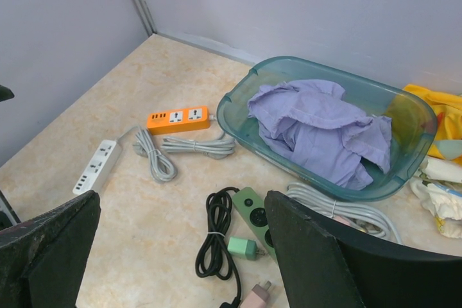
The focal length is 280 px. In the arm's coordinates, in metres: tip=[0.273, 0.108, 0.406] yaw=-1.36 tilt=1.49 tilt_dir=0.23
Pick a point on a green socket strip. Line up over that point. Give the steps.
Green socket strip: pixel (247, 200)
Where the gripper would land: (245, 302)
Gap right in the image ≈ 0.024 m
Gap up in the image ≈ 0.169 m
Image right, in the arm's axes = (cos(yaw), sin(yaw)) = (cos(-1.36), sin(-1.36)) = (0.209, -0.978)
Image up, in the arm's axes = (-sin(yaw), cos(yaw)) = (0.978, 0.209)
Move = gap right × image right + gap up × image up = 0.024 × (0.209, -0.978) + 0.169 × (0.978, 0.209) = (0.170, 0.012) m
Goal = tip + move = (0.273, 0.108) + (0.170, 0.012) = (0.443, 0.120) m
Length of the move = √(0.170² + 0.012²) = 0.170 m
Lined up before the move (within 0.02 m)? 0.170 ≥ 0.02, so no
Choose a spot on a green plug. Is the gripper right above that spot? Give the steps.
Green plug: pixel (243, 249)
Where the gripper would land: (245, 302)
Gap right in the image ≈ 0.008 m
Gap up in the image ≈ 0.074 m
Image right, in the arm's axes = (cos(yaw), sin(yaw)) = (cos(-1.36), sin(-1.36)) = (0.209, -0.978)
Image up, in the arm's axes = (-sin(yaw), cos(yaw)) = (0.978, 0.209)
Move = gap right × image right + gap up × image up = 0.008 × (0.209, -0.978) + 0.074 × (0.978, 0.209) = (0.074, 0.008) m
Goal = tip + move = (0.273, 0.108) + (0.074, 0.008) = (0.347, 0.116) m
Length of the move = √(0.074² + 0.008²) = 0.074 m
Lined up (within 0.02 m)? 0.074 ≥ 0.02, so no
